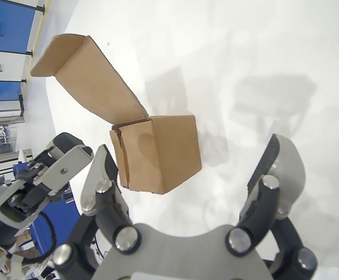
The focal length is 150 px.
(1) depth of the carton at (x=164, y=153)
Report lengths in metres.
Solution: Measured from the camera, the carton at (x=164, y=153) is 0.161 metres away.
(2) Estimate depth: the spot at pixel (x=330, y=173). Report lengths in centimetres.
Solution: The spot at pixel (x=330, y=173) appears at a camera distance of 12.5 centimetres.
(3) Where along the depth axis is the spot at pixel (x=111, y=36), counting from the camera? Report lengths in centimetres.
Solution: In this image, the depth of the spot at pixel (x=111, y=36) is roughly 31.1 centimetres.
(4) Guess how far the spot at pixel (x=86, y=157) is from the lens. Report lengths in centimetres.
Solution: The spot at pixel (x=86, y=157) sits 15.9 centimetres from the camera.
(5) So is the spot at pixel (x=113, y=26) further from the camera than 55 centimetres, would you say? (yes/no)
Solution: No.
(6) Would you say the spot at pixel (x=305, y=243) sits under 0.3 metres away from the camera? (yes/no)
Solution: Yes.
